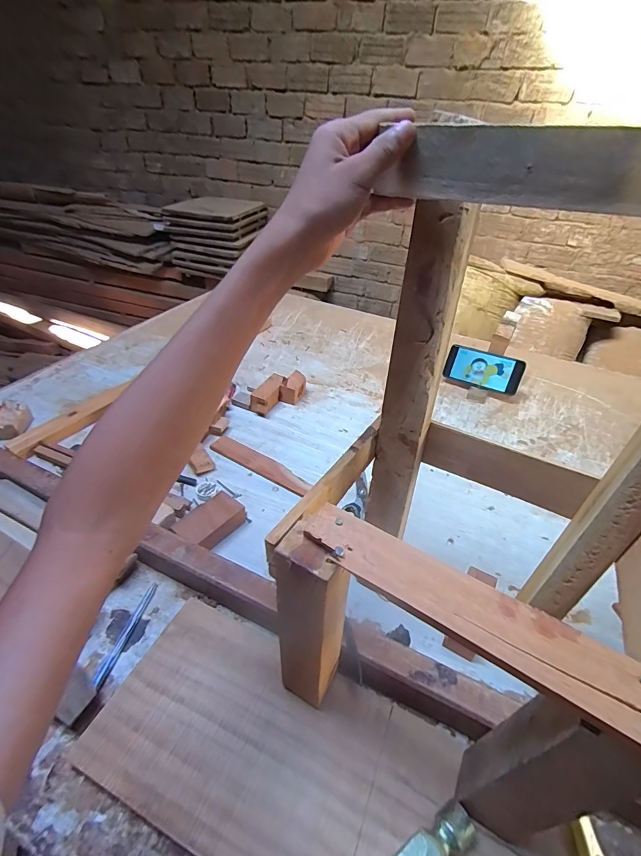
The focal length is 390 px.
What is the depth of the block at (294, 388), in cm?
81.9
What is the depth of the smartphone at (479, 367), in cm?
88.3
